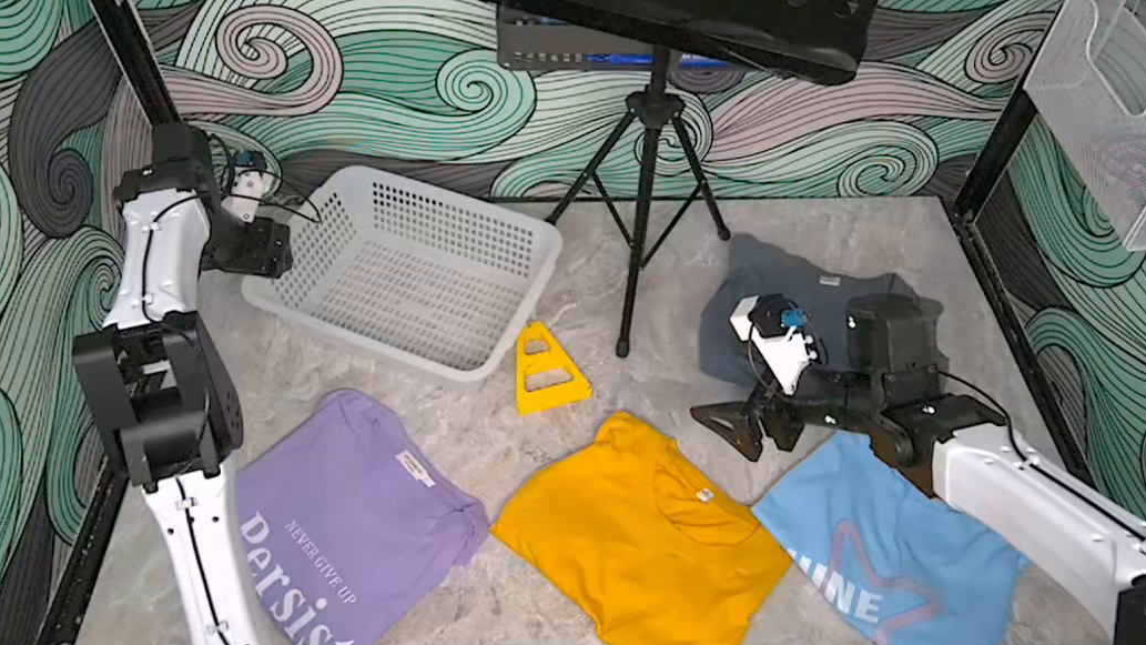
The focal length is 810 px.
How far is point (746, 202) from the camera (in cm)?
126.5
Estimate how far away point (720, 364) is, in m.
1.03
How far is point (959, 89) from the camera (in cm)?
112.5
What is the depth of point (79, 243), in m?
0.96
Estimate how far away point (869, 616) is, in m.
0.83
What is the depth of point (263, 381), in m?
1.03
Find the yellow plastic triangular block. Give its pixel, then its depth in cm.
(548, 379), 102.6 cm
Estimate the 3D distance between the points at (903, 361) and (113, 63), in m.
0.99
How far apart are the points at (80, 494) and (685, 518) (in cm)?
71.1
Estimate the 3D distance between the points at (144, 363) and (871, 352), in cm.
60.4
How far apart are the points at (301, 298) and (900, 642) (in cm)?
81.9
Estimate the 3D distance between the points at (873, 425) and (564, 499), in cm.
38.7
